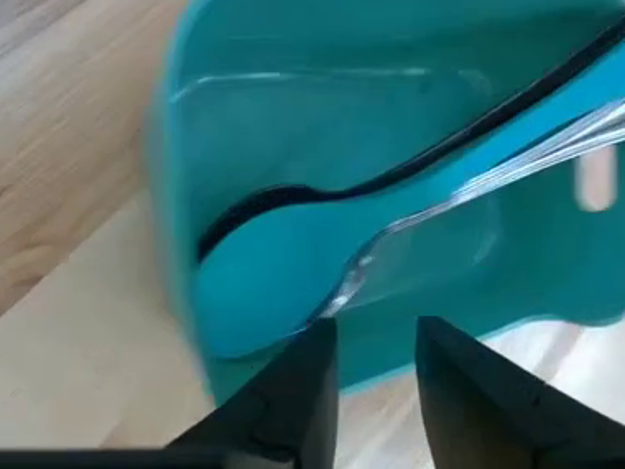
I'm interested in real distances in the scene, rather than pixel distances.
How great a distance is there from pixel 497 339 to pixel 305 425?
18.6cm

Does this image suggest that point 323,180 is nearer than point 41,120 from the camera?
No

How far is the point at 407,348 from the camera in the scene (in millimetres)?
163

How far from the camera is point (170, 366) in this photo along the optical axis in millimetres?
159

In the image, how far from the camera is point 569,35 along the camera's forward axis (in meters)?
0.17

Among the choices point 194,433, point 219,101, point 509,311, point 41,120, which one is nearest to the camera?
point 194,433

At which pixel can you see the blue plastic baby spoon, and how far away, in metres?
(283, 269), 0.151 metres

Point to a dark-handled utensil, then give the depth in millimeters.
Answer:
[517,104], 157 millimeters

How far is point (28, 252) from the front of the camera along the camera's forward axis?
0.455 ft

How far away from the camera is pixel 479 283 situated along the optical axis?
0.663 ft

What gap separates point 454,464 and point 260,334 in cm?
7.7

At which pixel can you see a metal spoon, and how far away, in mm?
[602,127], 158 mm

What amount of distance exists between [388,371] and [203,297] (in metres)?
0.06

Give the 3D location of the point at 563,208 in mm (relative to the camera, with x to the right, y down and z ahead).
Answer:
(92, -10, 190)

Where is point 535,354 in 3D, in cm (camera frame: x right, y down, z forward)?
(10.4, 5.6, 24.1)

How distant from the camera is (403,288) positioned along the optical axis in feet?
0.63

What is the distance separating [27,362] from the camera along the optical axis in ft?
0.46

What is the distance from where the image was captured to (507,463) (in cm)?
6.3

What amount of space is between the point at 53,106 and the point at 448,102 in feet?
0.44

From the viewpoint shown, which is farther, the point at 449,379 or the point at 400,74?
the point at 400,74
